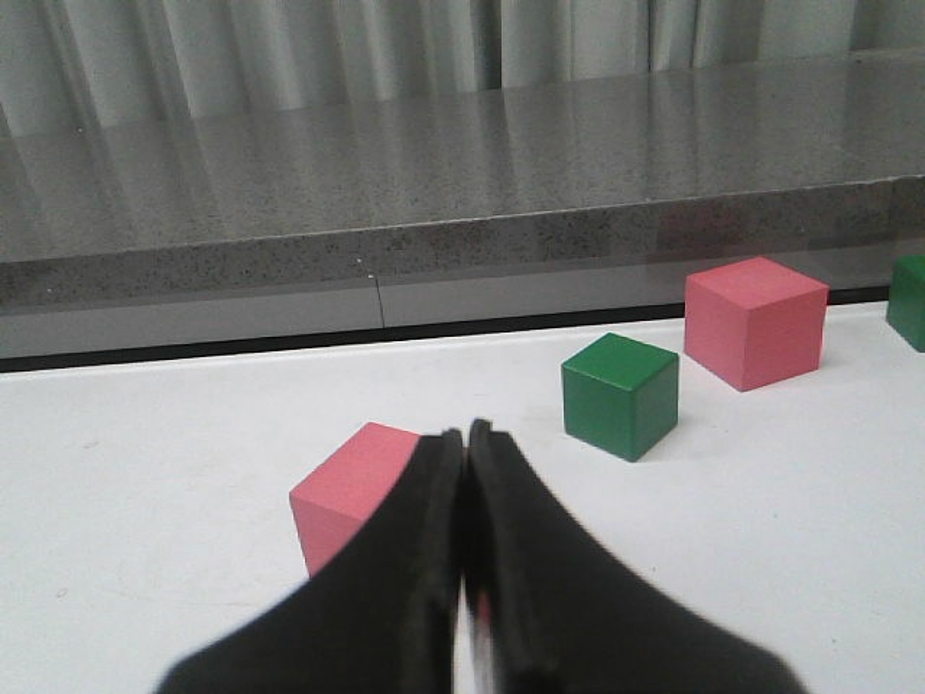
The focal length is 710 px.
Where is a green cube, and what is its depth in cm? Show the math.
Location: (622, 379)
Endpoints: (618, 454), (621, 337)
Span in the image = sqrt((621 - 618)**2 + (454 - 337)**2) = 117 px
Actual span ~ 6.9 cm
Distance = focal length * actual span / span in the image = 710 * 6.9 / 117 = 41.9 cm
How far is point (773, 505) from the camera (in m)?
0.363
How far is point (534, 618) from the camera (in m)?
0.066
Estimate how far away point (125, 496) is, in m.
0.426
